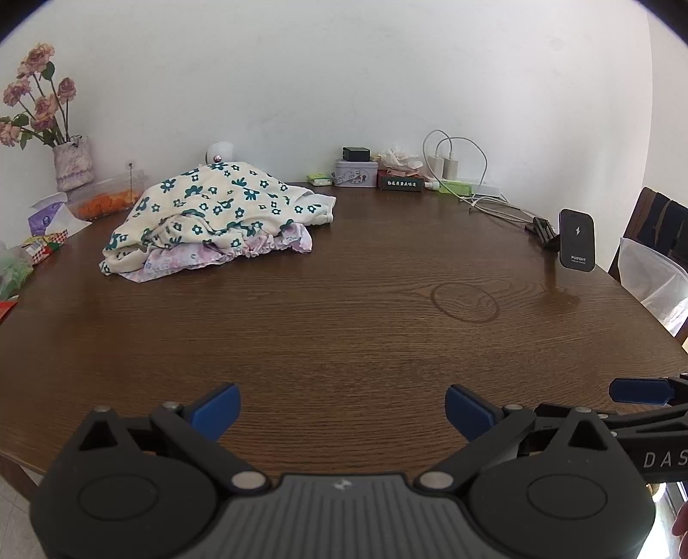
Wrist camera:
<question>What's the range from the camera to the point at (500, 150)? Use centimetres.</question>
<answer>It's about 75.5 cm away.</answer>
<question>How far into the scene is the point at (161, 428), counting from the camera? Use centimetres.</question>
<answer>That's 7.5 cm.</answer>
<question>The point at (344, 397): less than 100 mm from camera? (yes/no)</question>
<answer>no</answer>
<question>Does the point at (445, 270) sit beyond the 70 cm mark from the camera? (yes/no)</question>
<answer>no</answer>
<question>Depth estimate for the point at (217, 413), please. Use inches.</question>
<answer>4.3 in.</answer>
